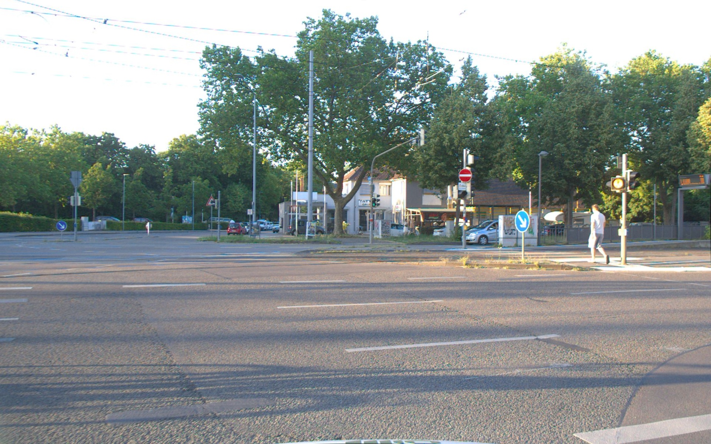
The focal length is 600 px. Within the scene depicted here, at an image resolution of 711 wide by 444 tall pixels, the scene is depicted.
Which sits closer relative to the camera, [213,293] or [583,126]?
[213,293]

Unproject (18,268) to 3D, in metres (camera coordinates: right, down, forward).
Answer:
(-6.96, 0.97, 12.13)

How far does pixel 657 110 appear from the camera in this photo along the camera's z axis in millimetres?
51120

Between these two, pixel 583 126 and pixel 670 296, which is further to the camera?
pixel 583 126

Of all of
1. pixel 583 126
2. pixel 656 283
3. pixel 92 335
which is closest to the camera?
pixel 92 335

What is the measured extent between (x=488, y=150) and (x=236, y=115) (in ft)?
61.8

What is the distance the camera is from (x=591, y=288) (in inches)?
433

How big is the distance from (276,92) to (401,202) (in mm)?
31527

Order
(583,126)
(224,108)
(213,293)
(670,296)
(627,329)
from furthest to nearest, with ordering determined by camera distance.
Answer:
(583,126) → (224,108) → (670,296) → (213,293) → (627,329)

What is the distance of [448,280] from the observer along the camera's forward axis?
11.8 metres

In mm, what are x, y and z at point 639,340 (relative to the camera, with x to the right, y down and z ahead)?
(3177, 1326, 6828)

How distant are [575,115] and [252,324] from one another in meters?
40.6

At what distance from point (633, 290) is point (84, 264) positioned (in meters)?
11.2

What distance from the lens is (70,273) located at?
11.5m

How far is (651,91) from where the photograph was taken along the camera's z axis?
54.8 meters

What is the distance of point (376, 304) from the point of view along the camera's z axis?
8765 millimetres

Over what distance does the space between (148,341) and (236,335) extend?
0.90 m

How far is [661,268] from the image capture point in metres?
15.4

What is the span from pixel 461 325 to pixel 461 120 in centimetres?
3264

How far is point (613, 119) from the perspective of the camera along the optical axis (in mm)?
49051

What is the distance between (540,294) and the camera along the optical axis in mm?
10289

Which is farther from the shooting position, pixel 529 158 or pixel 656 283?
pixel 529 158

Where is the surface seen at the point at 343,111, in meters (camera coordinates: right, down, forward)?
(-1.41, -7.87, 46.29)
